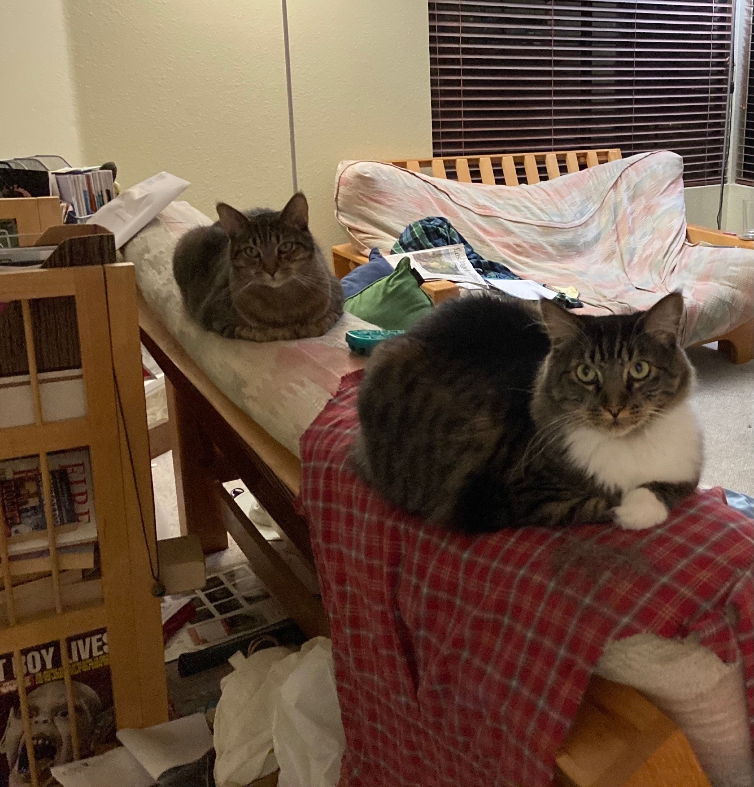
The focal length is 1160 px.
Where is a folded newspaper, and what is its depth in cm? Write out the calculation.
Pixel: (440, 264)
Edge pixels: (387, 255), (484, 280)
Size in the image = √((484 − 387)² + (280 − 255)²) = 100 px
Actual size ≈ 34.5 cm
Depth = focal length × actual size / size in the image = 1160 × 34.5 / 100 = 400.2 cm
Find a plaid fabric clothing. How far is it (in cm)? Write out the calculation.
Pixel: (451, 236)
Edge pixels: (405, 228), (581, 305)
Size in the image = √((581 − 405)² + (305 − 228)²) = 192 px
Actual size ≈ 70.7 cm
Depth = focal length × actual size / size in the image = 1160 × 70.7 / 192 = 427.1 cm
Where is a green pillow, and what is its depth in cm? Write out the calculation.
Pixel: (391, 300)
Edge pixels: (346, 311), (423, 291)
Size in the image = √((423 − 346)² + (311 − 291)²) = 80 px
Actual size ≈ 21.7 cm
Depth = focal length × actual size / size in the image = 1160 × 21.7 / 80 = 314.6 cm
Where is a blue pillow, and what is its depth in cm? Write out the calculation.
Pixel: (366, 274)
Edge pixels: (343, 291), (385, 259)
Size in the image = √((385 − 343)² + (291 − 259)²) = 53 px
Actual size ≈ 16.8 cm
Depth = focal length × actual size / size in the image = 1160 × 16.8 / 53 = 367.7 cm
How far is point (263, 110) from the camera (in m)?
4.58
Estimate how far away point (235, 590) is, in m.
3.17
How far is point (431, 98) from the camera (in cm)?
505.5
